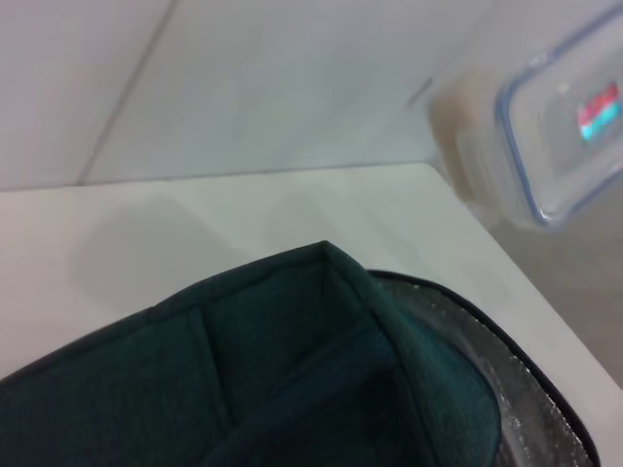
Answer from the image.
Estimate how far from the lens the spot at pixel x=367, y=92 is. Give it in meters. About 0.565m.
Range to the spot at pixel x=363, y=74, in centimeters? Close to 53.2cm.
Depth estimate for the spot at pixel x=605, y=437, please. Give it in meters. Depth: 0.658m.
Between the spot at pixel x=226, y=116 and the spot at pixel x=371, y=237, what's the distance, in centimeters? That's roughly 24.7cm.
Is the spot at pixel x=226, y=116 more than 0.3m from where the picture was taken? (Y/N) Y
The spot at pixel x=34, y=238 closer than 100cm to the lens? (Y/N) Y
